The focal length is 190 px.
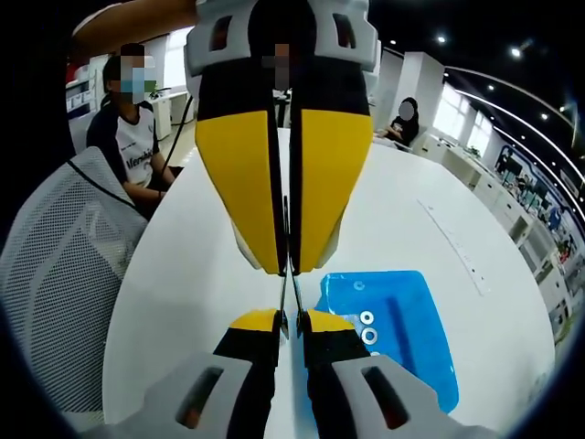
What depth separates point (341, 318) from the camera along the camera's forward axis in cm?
8.9

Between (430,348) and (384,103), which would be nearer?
(430,348)

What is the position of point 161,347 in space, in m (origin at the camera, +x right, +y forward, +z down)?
(-0.130, 0.126, 0.121)

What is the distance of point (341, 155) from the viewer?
47 millimetres

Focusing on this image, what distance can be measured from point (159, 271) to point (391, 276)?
0.868 feet

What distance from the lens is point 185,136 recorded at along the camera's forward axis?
2.626 m

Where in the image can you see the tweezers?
(284, 283)

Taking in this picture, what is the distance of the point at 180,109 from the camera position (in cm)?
291.5

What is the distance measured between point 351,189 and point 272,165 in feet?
0.071

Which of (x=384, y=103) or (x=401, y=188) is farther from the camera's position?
(x=384, y=103)

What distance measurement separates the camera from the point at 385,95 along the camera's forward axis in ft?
10.473

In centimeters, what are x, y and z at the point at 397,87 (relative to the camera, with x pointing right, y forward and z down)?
(224.1, 299.0, -299.5)

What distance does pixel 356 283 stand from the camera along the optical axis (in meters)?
0.173

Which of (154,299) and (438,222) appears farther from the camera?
(438,222)

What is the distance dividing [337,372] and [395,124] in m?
2.482

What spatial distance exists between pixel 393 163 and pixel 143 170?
0.972 meters

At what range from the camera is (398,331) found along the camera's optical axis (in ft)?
0.571

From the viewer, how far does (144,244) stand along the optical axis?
0.211 metres
